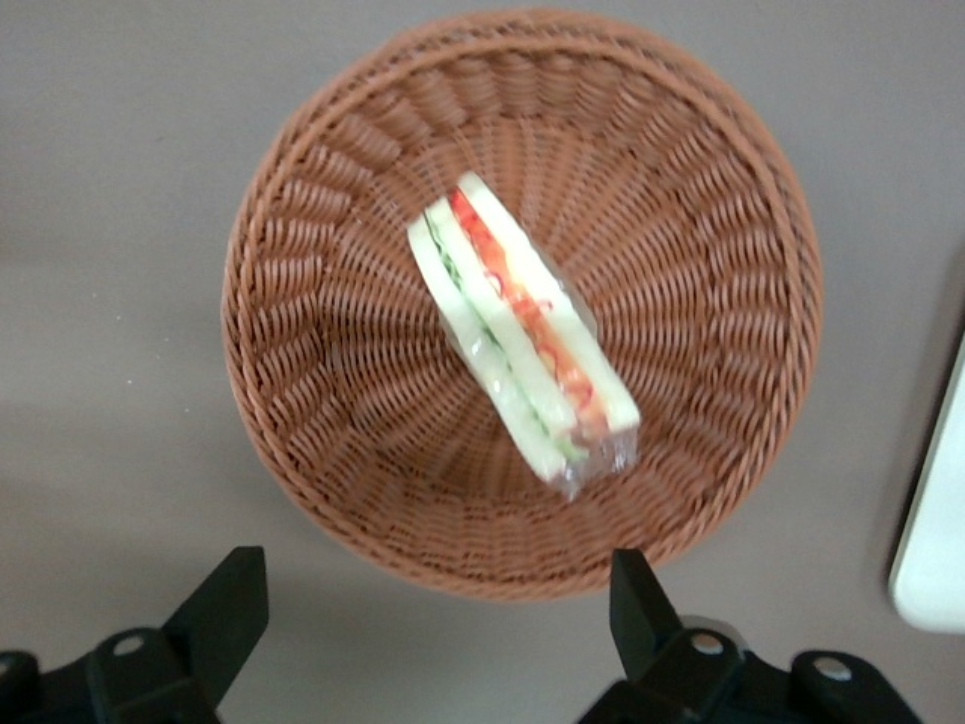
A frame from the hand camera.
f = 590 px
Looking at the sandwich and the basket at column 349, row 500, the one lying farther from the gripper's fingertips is the basket.
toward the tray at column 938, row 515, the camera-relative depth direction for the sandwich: farther
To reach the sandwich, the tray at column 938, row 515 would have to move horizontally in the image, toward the left.
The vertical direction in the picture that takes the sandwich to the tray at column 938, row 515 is down.
